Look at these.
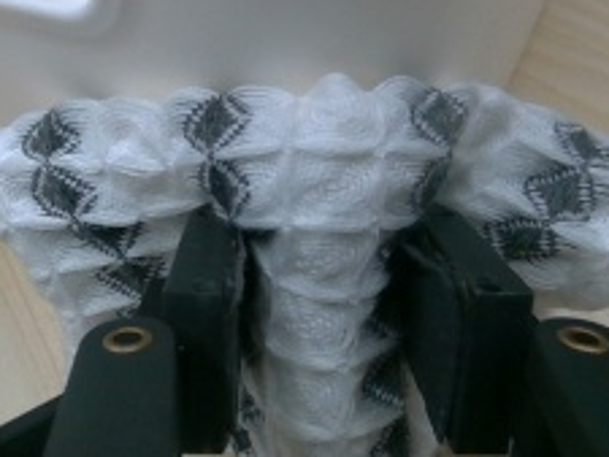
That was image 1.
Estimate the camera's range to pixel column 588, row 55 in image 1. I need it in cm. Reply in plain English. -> 19.8cm or so.
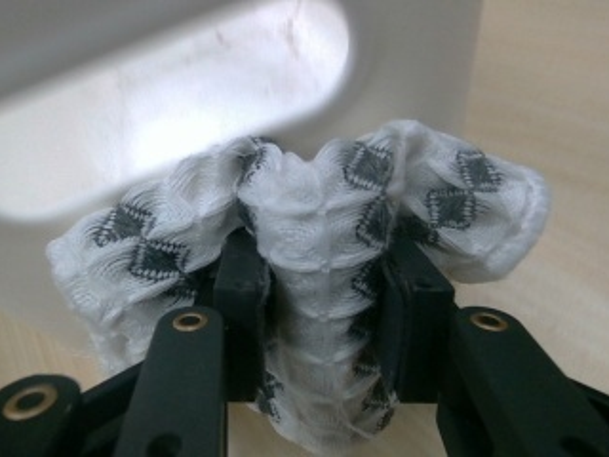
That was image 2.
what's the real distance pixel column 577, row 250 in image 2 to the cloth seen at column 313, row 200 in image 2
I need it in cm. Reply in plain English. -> 12.0cm
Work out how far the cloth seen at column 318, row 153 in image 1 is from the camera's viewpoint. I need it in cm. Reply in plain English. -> Somewhere near 8.2cm.
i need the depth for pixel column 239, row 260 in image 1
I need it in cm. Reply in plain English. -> Estimated at 8.2cm.
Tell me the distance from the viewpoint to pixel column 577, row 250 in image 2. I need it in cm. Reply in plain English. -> I'd estimate 15.1cm.
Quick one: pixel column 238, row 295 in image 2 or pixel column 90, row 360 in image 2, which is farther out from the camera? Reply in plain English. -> Pixel column 90, row 360 in image 2, it's more distant.
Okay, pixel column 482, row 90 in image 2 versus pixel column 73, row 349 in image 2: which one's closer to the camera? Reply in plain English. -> Pixel column 73, row 349 in image 2, I think.
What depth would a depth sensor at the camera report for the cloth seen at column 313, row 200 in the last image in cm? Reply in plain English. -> The camera is 7.8cm from the cloth seen at column 313, row 200 in the last image.
